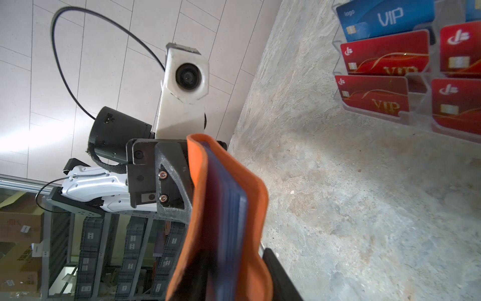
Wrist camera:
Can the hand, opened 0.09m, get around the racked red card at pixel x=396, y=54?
Yes
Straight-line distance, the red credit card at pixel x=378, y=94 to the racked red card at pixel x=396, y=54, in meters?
0.040m
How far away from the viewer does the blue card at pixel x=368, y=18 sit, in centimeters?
17.0cm
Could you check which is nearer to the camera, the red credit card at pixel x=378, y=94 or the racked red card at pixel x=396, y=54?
The racked red card
